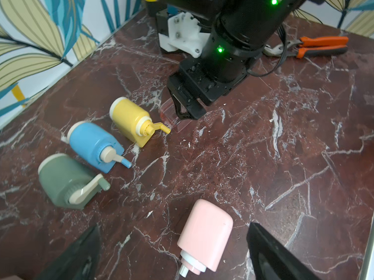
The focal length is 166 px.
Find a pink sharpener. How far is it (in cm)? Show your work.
Location: (206, 235)
Edges: (181, 233), (224, 250)
Span in the image = sqrt((224 - 181)**2 + (250 - 233)**2) = 46 px
Real span ~ 5.5 cm
Distance = focal length * real span / span in the image = 166 * 5.5 / 46 = 19.8 cm
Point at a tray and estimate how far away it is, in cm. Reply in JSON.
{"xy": [169, 114], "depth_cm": 37.9}
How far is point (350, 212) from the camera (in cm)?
27.1
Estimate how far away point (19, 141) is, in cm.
38.2
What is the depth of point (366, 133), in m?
0.32
